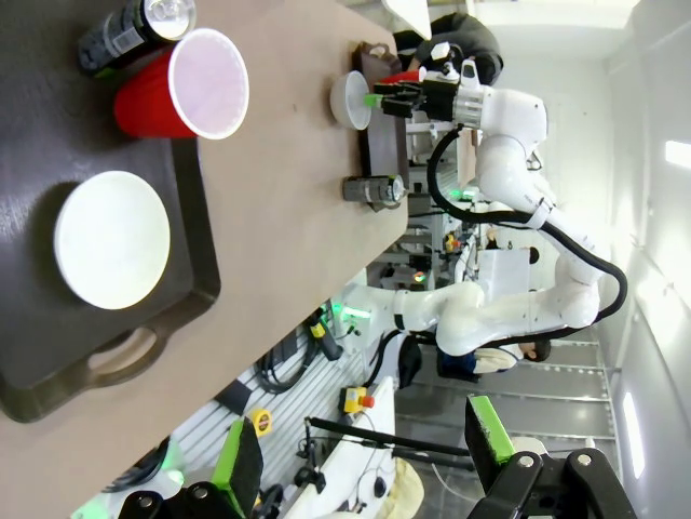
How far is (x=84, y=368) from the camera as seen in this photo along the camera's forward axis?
0.33m

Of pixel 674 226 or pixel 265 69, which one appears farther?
pixel 674 226

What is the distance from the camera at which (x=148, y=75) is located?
0.961 feet

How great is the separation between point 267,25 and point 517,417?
4.45m

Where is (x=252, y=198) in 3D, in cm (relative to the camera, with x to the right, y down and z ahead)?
(-13.2, -10.8, 59.5)

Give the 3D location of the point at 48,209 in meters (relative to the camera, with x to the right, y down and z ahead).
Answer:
(-0.260, -0.053, 0.283)

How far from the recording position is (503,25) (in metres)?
4.02

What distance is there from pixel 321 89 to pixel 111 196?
569 millimetres

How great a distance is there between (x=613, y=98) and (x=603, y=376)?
3.87 meters

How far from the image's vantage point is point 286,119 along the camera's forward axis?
0.65 m

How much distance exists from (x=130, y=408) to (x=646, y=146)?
523.9cm

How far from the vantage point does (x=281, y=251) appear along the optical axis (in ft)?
2.27

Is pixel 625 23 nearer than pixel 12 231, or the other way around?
pixel 12 231

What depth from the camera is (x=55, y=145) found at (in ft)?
0.91

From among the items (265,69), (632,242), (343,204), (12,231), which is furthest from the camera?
(632,242)

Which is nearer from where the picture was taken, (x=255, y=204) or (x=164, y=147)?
(x=164, y=147)

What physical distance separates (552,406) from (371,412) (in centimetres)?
359.9

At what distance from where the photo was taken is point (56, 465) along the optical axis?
0.969 feet

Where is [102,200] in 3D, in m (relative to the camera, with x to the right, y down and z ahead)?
(-0.198, -0.057, 0.287)

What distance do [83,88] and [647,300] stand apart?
4.92 m

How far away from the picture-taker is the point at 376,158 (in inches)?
38.59

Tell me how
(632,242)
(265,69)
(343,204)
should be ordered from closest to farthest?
(265,69) < (343,204) < (632,242)

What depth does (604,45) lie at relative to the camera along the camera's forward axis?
12.462 ft
